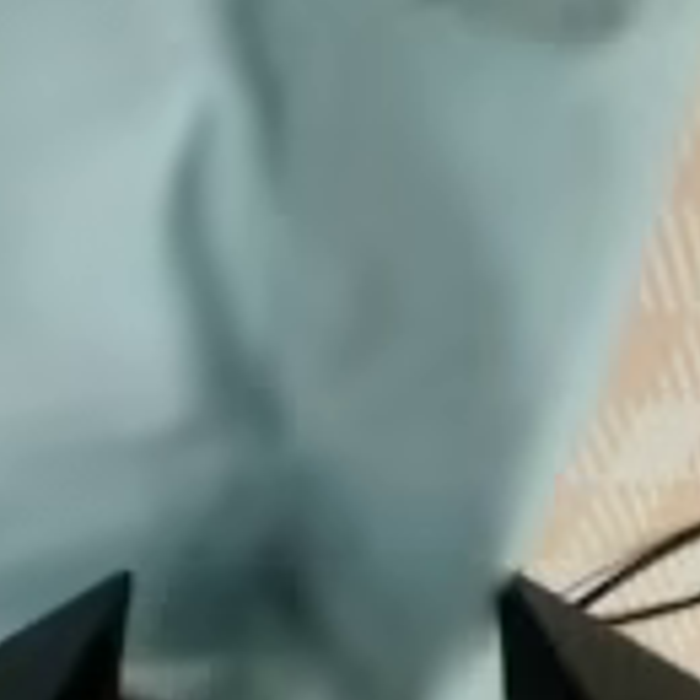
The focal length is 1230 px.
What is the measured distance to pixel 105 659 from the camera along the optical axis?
17.4 centimetres

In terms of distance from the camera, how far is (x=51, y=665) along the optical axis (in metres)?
0.154

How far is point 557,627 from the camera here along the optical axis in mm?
171

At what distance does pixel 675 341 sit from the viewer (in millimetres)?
406

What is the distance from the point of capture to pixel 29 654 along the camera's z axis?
0.157 meters

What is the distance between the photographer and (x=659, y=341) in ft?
1.322
